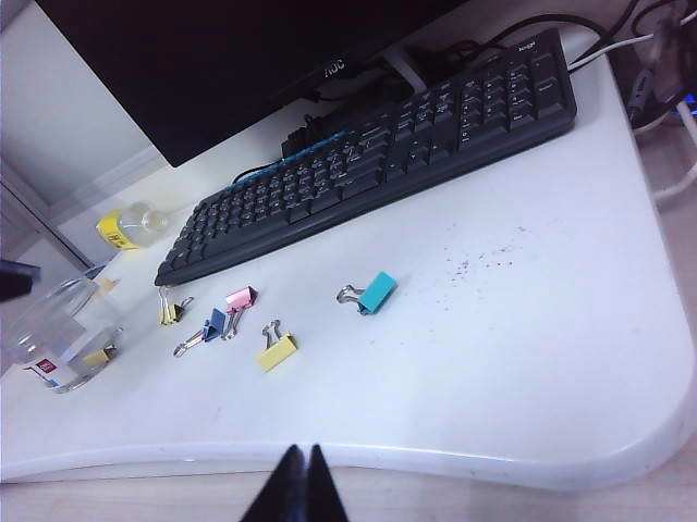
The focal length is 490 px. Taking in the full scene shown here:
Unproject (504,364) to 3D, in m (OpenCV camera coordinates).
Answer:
(0.066, 0.046, 0.218)

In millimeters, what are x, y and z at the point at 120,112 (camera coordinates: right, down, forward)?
(-344, -216, 731)

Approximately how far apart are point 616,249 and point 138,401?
344 mm

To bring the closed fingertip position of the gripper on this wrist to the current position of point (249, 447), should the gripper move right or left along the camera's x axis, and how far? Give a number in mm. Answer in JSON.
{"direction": "left", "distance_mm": 49}

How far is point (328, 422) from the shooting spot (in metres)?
0.252

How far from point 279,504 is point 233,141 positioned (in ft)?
2.222

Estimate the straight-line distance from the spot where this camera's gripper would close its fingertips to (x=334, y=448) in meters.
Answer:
0.152

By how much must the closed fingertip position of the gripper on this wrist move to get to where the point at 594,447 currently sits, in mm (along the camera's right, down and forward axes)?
(91, 28, 76)

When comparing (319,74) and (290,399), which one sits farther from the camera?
(319,74)

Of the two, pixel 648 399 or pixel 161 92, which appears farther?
pixel 161 92

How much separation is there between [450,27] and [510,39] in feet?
0.212

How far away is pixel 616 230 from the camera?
0.244 metres

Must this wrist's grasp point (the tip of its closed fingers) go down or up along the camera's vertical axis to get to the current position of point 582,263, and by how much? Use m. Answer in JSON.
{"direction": "up", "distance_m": 0.035}

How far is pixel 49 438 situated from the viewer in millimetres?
416

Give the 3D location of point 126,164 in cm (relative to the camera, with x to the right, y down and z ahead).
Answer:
(-36.3, -15.1, 79.3)

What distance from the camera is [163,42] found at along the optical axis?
0.519 metres

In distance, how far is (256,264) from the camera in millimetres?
462

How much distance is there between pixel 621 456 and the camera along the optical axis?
0.547 feet

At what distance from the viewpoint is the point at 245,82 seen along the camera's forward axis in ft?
1.719

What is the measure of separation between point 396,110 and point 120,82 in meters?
0.327

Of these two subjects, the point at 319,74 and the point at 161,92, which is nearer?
the point at 319,74

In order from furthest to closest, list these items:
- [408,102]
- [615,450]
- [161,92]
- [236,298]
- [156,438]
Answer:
[161,92] > [408,102] > [236,298] > [156,438] > [615,450]

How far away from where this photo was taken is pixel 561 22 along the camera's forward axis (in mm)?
483

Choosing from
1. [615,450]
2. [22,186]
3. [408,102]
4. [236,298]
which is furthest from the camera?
[22,186]

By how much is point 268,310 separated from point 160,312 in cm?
17.8

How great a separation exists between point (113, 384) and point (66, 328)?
7.3 centimetres

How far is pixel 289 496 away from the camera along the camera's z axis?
83 millimetres
